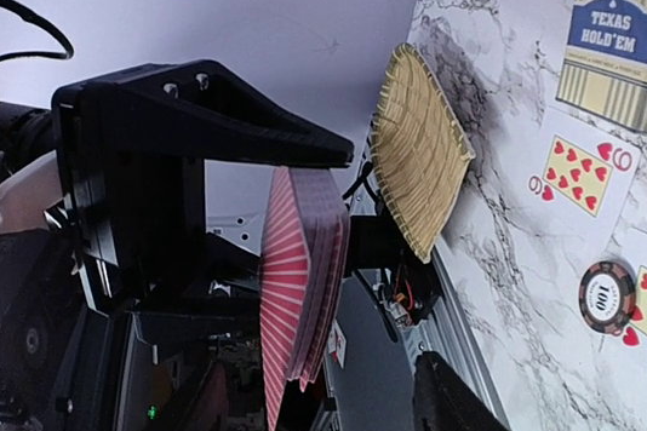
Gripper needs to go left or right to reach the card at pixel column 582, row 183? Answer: right
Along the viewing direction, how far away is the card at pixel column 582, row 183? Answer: around 21.5 cm
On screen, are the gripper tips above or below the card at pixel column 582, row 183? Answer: below
